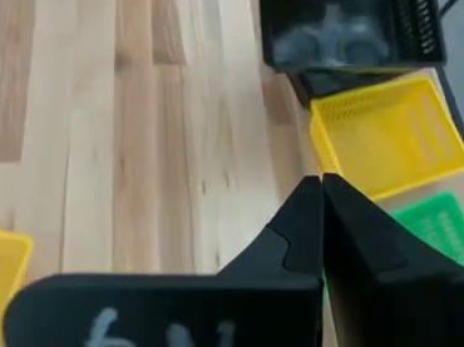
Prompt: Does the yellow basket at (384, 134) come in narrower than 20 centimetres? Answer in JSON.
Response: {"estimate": true}

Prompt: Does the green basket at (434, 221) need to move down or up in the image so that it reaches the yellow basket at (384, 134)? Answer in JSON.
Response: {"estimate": "up"}

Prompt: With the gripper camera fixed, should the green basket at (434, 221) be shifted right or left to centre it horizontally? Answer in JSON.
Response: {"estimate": "left"}

